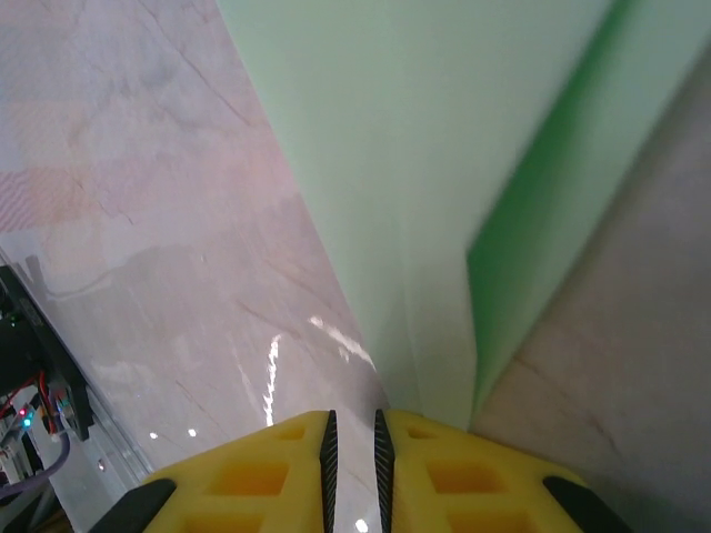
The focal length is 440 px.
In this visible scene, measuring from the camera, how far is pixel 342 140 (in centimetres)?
7.9

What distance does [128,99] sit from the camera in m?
0.13

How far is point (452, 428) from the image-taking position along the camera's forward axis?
79mm

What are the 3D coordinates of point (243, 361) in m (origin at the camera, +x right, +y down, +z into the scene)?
(-0.032, 0.028, 0.131)

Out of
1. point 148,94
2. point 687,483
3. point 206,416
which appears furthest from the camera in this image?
point 206,416

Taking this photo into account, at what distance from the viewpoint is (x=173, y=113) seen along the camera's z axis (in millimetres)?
118

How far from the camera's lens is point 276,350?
117 millimetres

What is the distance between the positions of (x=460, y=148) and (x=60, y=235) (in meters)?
0.25

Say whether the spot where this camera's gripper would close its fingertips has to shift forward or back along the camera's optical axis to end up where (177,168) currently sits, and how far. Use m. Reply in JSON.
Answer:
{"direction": "forward", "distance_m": 0.032}

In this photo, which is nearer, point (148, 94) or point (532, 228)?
point (532, 228)

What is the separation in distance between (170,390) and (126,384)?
67 mm

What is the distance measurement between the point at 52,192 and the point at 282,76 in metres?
0.20

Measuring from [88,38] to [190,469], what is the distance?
0.14 m

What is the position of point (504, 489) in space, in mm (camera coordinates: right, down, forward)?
(22, 32, 62)

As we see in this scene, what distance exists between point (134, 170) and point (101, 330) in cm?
13.2

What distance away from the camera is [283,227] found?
0.323 ft

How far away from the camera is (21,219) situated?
30.7cm

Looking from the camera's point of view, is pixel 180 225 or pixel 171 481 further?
pixel 180 225

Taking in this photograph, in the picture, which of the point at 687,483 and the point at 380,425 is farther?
the point at 380,425

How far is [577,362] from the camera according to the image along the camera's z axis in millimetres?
61

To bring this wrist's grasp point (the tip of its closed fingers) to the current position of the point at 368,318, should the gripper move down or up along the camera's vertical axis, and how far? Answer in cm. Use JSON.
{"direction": "up", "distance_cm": 2.5}

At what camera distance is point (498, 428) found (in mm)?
74

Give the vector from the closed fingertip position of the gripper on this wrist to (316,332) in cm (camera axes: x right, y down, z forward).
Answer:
(-0.9, -2.0, 0.9)

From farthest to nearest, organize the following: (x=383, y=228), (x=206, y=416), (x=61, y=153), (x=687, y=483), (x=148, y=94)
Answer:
1. (x=61, y=153)
2. (x=206, y=416)
3. (x=148, y=94)
4. (x=383, y=228)
5. (x=687, y=483)

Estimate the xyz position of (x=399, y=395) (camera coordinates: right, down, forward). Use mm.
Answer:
(10, 26, 88)

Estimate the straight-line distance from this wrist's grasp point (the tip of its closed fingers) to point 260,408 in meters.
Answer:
0.05
